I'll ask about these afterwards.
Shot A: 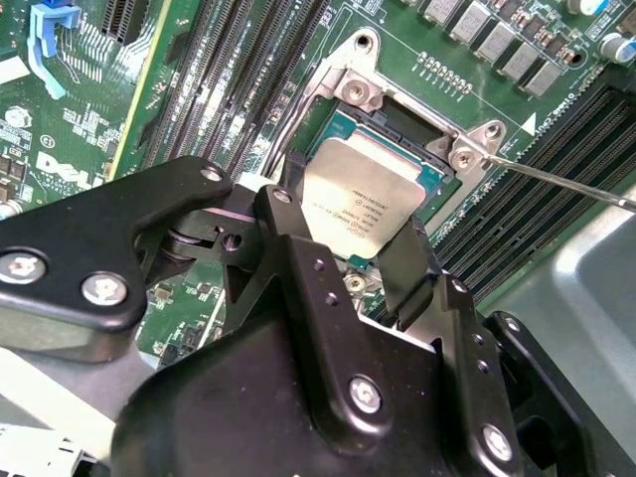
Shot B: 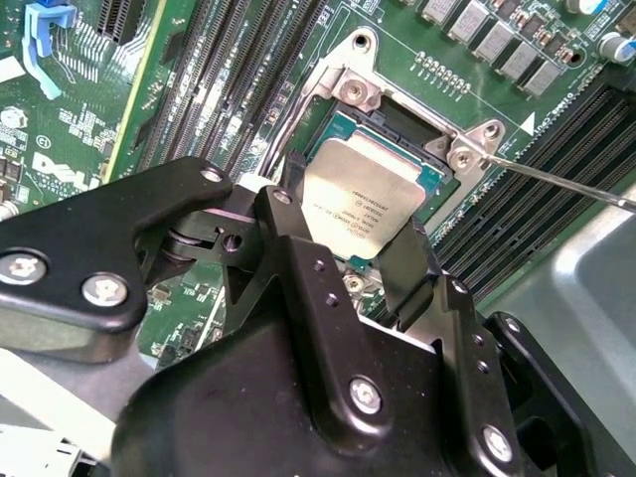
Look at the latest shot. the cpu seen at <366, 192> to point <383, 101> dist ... 3.2 cm
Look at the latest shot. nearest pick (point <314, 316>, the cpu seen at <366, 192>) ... Point <314, 316>
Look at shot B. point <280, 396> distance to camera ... 6.3 cm
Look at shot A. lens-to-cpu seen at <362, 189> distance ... 14.2 cm
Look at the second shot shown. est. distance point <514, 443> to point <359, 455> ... 3.3 cm
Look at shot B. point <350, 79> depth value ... 12.5 cm
